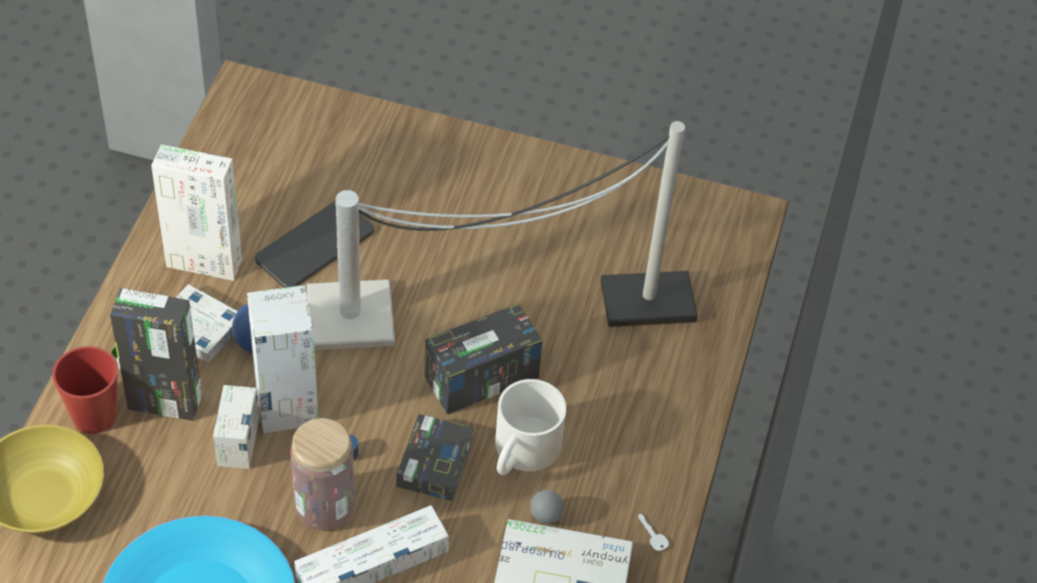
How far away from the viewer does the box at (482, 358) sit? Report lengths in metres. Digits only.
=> 2.35
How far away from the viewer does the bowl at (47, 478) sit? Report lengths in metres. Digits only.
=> 2.30
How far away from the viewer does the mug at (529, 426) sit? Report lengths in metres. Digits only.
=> 2.38
